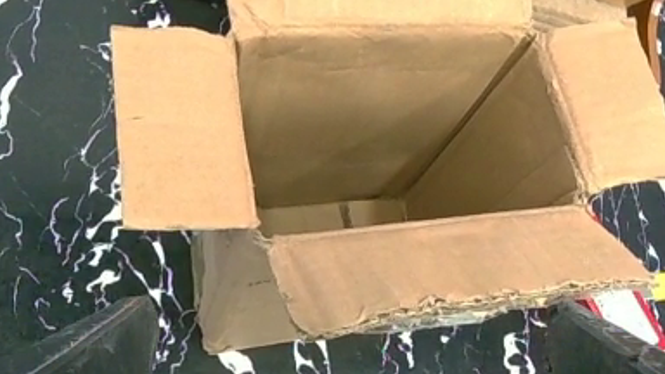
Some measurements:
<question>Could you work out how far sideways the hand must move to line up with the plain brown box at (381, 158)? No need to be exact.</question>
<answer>18 mm to the right, more or less.</answer>
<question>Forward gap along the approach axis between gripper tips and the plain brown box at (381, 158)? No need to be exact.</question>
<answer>Approx. 247 mm.</answer>
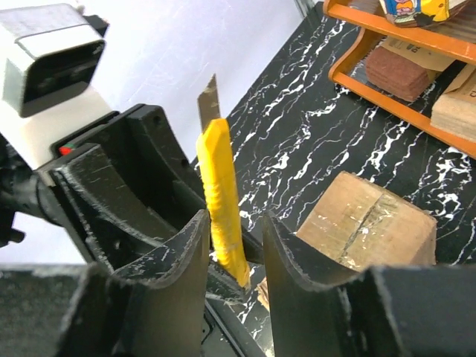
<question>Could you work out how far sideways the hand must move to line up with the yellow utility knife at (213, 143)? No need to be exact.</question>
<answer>11 mm to the left, more or less.</answer>
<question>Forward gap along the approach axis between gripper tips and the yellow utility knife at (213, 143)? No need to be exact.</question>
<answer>Approx. 18 mm.</answer>
